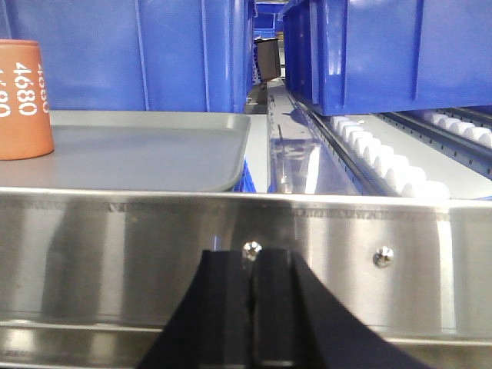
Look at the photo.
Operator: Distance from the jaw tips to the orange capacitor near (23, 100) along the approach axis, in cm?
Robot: 16.8
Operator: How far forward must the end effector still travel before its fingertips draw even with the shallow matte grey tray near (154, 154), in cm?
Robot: 19.5
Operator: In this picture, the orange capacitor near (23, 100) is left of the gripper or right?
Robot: left
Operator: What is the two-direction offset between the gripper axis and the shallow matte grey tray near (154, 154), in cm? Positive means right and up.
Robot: [-7.3, -2.7]
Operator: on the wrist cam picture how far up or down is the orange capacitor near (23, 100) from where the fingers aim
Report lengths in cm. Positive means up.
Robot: +2.2
